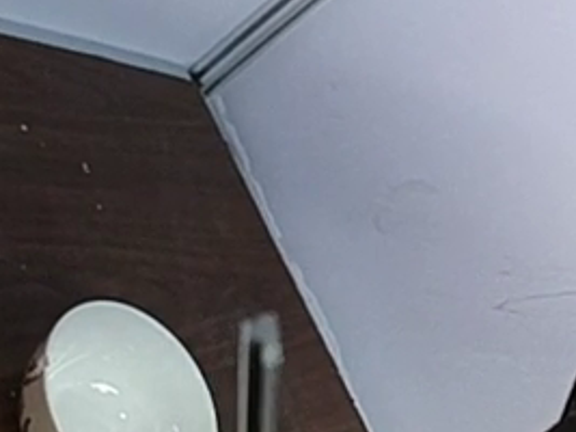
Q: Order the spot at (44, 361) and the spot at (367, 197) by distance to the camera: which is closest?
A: Pretty sure it's the spot at (44, 361).
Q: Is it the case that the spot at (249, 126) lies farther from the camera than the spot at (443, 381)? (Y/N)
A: Y.
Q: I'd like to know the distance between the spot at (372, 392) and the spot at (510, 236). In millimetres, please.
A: Looks like 210 millimeters.
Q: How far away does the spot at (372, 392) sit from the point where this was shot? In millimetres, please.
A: Estimated at 719 millimeters.
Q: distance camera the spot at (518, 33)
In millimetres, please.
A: It's roughly 659 millimeters from the lens.
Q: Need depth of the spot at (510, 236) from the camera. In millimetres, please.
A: Approximately 657 millimeters.
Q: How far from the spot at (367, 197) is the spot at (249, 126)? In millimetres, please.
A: ~167 millimeters
